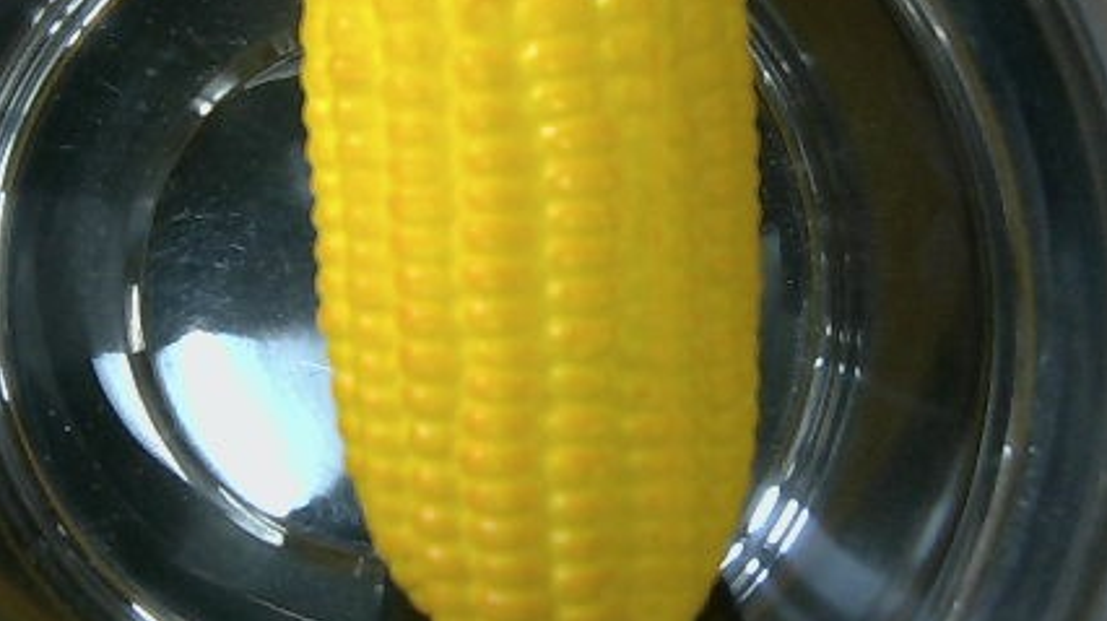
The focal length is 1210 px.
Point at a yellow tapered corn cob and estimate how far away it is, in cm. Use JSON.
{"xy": [534, 79], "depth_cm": 11.8}
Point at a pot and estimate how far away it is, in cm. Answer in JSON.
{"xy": [1, 494], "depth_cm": 24.9}
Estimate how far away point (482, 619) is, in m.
0.126
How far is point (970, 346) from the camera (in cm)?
21.4
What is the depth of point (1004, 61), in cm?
19.7
